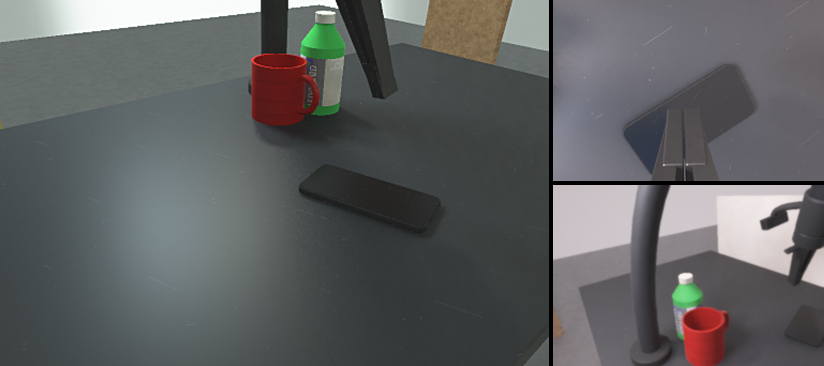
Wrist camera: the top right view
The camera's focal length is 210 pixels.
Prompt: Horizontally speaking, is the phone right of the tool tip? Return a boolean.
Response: true

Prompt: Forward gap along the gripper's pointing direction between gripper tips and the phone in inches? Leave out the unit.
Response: 3.9

